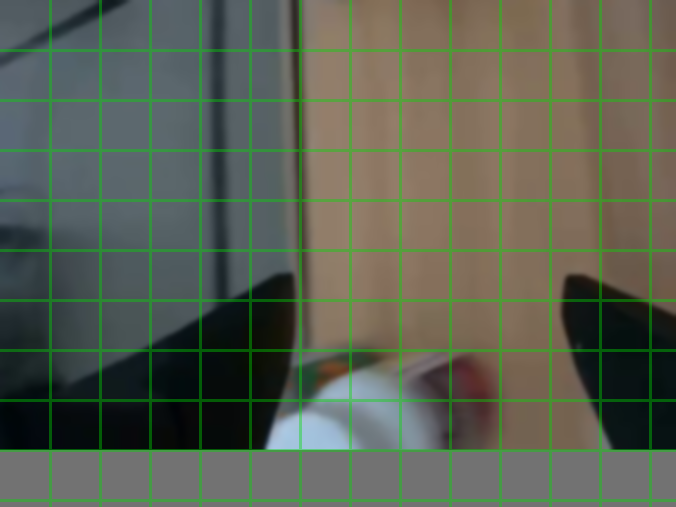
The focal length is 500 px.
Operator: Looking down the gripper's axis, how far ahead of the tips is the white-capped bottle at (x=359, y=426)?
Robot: 49 millimeters
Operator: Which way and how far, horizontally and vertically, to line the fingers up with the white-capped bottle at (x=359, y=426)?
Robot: Left 23 millimeters and down 80 millimeters
